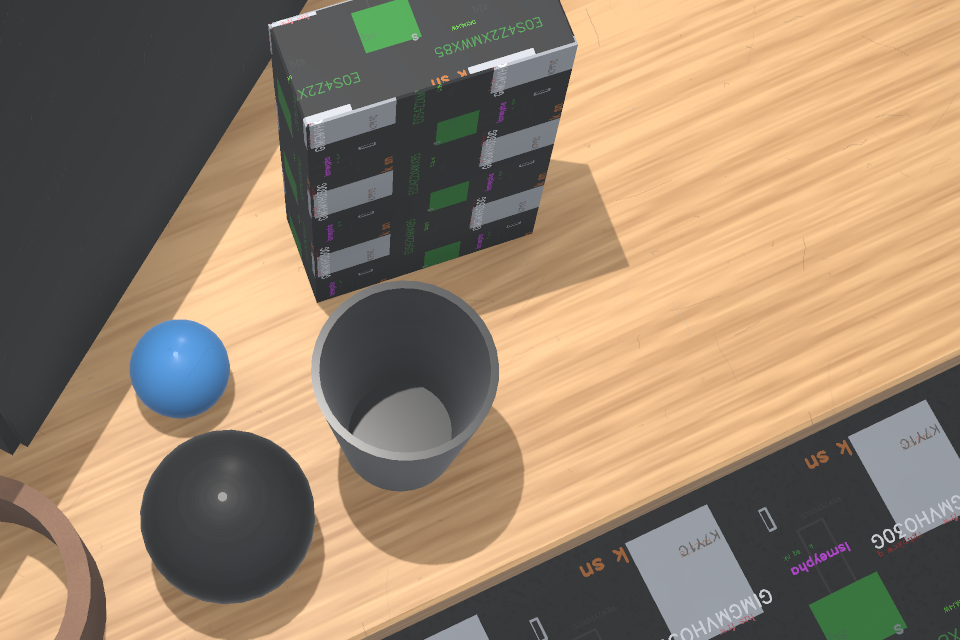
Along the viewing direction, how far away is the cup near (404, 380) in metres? 0.79 meters
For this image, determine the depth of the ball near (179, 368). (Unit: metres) 0.75 meters
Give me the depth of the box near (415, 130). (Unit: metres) 0.67 meters
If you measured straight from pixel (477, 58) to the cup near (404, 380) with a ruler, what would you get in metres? 0.19 meters
